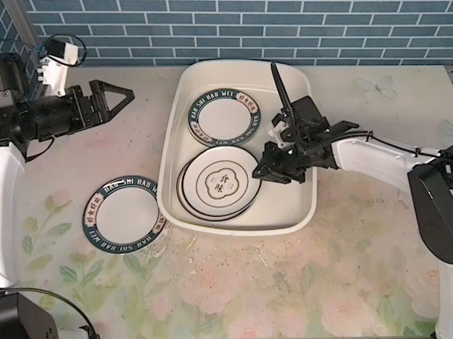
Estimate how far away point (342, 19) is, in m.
1.143
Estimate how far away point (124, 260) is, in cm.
88.9
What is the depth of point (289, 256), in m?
0.894
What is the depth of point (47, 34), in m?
1.187
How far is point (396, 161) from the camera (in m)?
0.603
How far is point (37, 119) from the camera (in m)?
0.617
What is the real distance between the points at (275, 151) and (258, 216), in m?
0.169
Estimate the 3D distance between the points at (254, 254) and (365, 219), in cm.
25.6
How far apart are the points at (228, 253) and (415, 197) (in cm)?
46.2
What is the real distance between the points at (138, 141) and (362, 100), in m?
0.598
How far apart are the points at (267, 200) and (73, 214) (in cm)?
42.6
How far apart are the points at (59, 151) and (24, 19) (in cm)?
34.9
